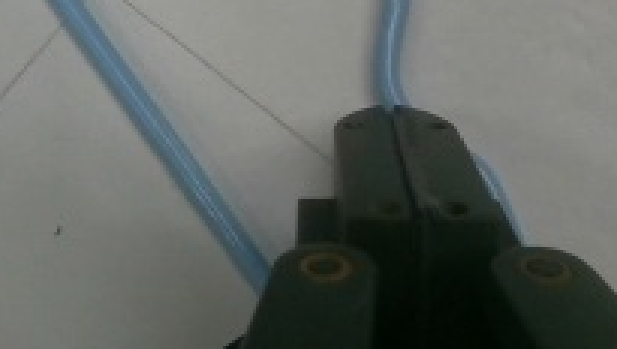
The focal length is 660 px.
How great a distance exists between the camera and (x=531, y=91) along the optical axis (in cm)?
11.2

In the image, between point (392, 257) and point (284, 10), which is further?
point (284, 10)

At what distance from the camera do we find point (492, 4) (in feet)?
0.373

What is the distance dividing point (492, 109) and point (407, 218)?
4.6cm

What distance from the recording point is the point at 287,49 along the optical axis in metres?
0.115

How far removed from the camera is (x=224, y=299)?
11.3 centimetres

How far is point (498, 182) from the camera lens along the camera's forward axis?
0.364ft

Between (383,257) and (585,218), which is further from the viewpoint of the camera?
(585,218)

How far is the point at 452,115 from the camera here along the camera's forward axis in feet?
0.370

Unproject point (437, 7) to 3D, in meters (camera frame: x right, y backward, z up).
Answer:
(0.023, -0.114, 0.030)

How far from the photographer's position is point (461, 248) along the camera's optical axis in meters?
0.075

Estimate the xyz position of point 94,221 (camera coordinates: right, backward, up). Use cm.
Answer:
(-3.7, -11.5, -0.8)

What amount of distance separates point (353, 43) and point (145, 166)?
0.042m

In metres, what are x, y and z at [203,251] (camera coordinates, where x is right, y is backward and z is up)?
(-0.018, -0.114, -0.013)

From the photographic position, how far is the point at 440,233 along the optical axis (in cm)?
7.4

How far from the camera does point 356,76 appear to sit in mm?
114

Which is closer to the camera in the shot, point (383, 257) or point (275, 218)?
point (383, 257)

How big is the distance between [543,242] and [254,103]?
0.180 feet

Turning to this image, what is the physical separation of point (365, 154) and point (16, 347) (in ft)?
0.234

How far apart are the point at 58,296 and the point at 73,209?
0.59 inches

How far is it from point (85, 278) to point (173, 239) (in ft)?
0.053
